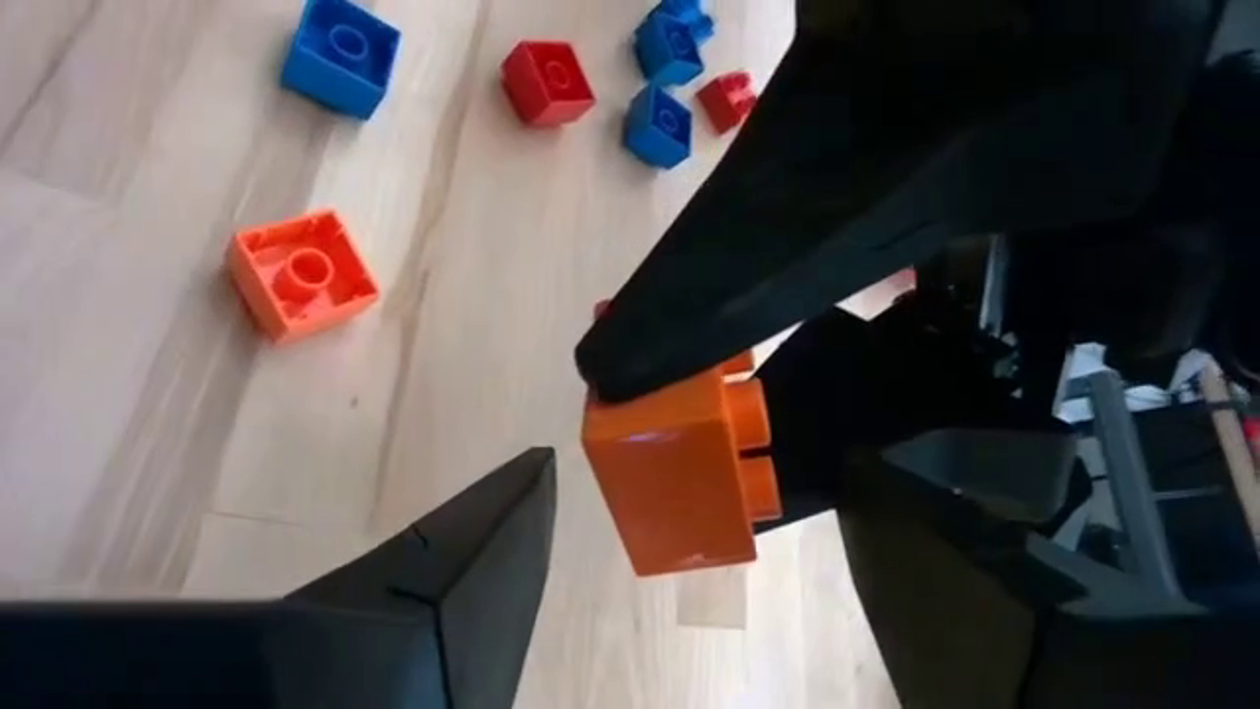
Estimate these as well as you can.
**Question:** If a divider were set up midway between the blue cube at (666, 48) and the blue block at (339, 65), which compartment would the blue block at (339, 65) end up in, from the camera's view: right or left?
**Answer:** left

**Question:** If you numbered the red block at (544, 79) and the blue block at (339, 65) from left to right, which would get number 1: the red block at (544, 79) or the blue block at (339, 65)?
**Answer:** the blue block

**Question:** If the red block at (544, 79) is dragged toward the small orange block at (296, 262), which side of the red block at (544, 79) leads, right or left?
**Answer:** left

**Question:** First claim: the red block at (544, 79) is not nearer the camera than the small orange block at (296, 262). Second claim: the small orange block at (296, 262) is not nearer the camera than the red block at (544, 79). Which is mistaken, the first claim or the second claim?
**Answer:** the second claim

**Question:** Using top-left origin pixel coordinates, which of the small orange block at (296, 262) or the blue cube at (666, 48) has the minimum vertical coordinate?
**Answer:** the blue cube

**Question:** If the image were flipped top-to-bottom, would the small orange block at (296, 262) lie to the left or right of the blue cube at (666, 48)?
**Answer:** left

